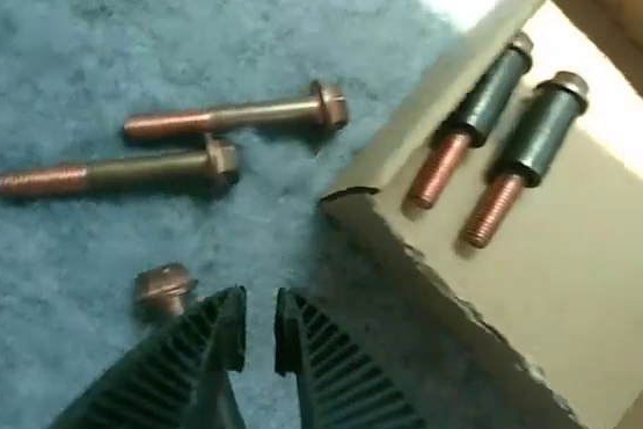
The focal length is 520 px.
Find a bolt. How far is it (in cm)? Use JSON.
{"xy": [322, 108], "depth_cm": 17.7}
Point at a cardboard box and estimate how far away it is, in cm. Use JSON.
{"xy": [546, 303], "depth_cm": 20.4}
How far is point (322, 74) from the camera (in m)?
0.192
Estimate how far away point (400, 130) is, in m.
0.161
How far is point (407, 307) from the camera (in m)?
0.192
